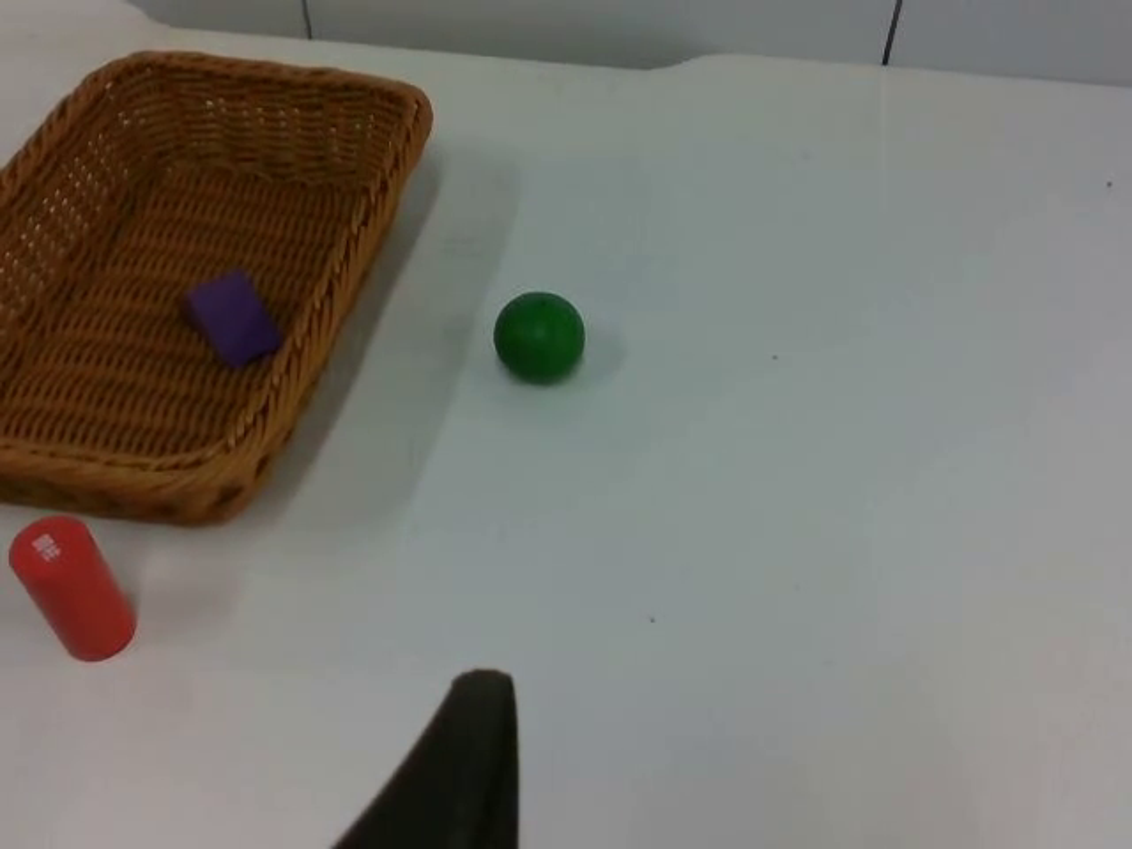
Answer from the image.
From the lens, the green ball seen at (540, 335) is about 0.511m away.
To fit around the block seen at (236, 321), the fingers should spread 0.033m.
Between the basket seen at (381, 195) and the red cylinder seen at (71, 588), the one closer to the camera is the red cylinder.
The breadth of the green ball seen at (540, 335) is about 0.044m.
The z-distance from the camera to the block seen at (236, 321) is 0.518m.
